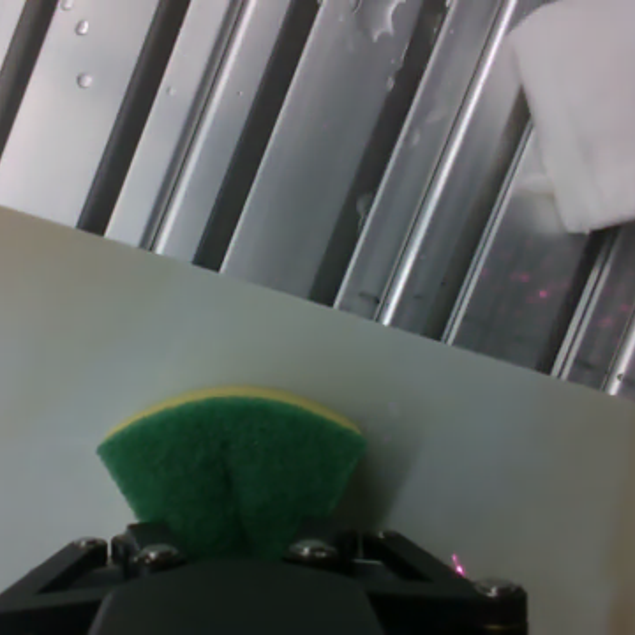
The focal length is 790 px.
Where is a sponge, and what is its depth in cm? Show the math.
Pixel: (230, 461)
Edge pixels: (112, 473), (350, 473)
Apparent size = 350 - 112 = 238 px
Physical size ≈ 5.4 cm
Depth = focal length × physical size / apparent size = 790 × 5.4 / 238 = 17.9 cm
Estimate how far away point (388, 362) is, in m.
0.26
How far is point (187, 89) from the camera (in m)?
0.26
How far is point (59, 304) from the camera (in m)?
0.26
